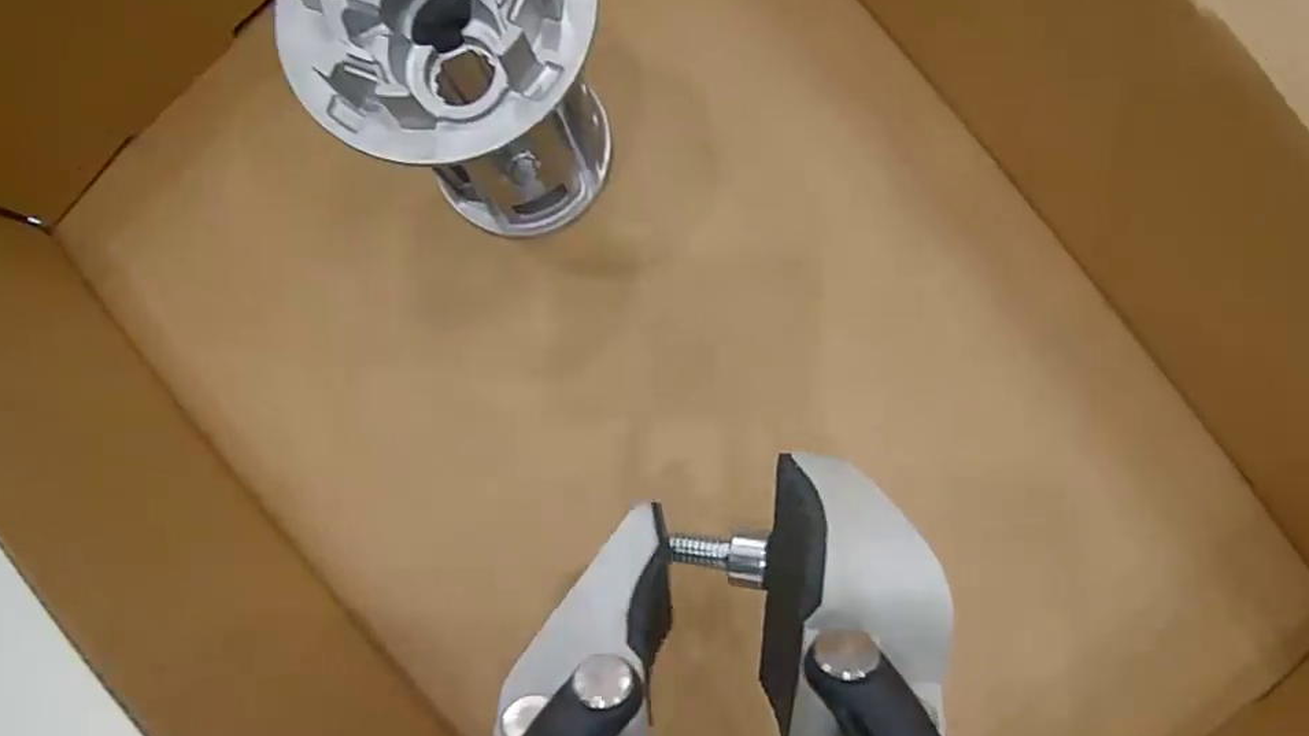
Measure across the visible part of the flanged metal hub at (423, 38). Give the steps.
Physical span ≈ 5.7 cm
Edge pixels: (278, 51), (594, 24)
Span in pixels = sqrt((594 - 278)^2 + (51 - 24)^2) = 317 px
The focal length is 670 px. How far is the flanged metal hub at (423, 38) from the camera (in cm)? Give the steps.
Depth = focal length * physical span / span in pixels = 670 * 5.7 / 317 = 12.0 cm
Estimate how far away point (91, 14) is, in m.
0.142
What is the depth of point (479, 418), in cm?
18.2
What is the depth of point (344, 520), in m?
0.180
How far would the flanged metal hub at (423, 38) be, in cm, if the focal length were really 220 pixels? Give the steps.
Depth = focal length * physical span / span in pixels = 220 * 5.7 / 317 = 4.0 cm
